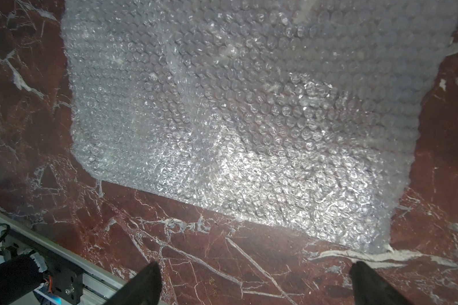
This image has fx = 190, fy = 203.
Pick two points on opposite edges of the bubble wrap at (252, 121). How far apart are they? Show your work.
Physical size ≈ 40.8 cm
Edges: (73, 121), (418, 121)
Size in the image = 418 - 73 = 345 px
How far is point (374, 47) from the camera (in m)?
0.161
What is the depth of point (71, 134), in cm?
28.0
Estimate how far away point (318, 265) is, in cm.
21.1
